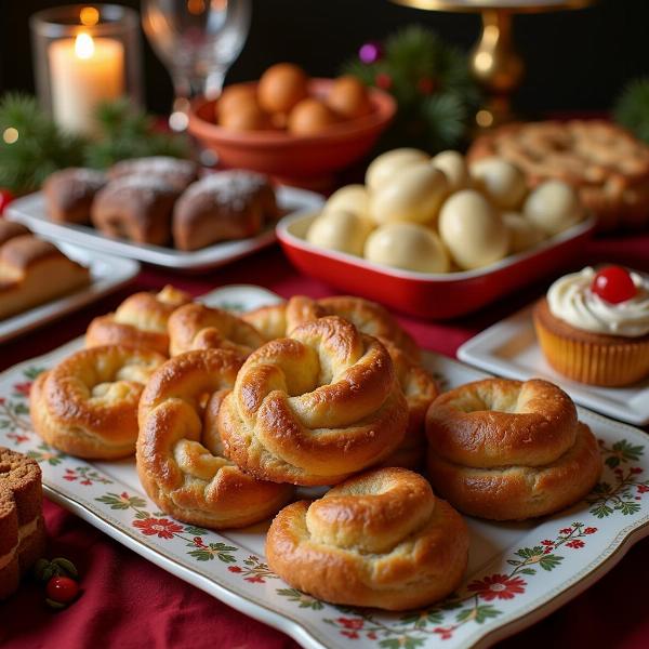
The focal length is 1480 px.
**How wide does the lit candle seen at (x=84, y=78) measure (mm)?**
71 mm or so.

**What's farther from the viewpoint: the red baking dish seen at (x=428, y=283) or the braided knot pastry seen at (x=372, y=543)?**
I'd go with the red baking dish.

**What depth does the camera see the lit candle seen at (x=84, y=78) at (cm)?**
It's roughly 137.4 cm from the lens.

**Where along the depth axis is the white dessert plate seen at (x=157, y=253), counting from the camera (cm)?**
Depth: 110.6 cm.

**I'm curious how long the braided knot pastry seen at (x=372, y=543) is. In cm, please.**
10.5 cm, roughly.

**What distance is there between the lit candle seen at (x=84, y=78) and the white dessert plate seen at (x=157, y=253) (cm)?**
Straight line: 33.4 cm.

